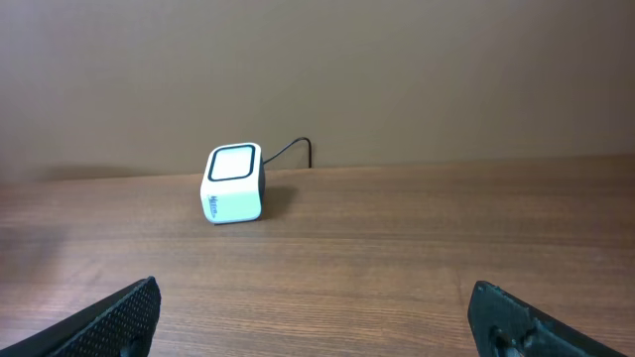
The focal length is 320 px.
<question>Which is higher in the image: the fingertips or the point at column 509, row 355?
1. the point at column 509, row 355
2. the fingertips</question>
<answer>2.</answer>
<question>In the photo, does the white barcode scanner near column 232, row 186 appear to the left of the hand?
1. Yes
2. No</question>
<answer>1.</answer>
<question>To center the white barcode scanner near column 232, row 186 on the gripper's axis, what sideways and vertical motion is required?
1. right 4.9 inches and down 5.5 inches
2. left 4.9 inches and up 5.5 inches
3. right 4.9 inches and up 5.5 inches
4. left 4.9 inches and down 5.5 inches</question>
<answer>4.</answer>
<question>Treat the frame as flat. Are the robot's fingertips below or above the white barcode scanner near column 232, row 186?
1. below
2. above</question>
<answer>1.</answer>
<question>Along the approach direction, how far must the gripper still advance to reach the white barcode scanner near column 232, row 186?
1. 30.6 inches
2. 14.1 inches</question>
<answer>2.</answer>
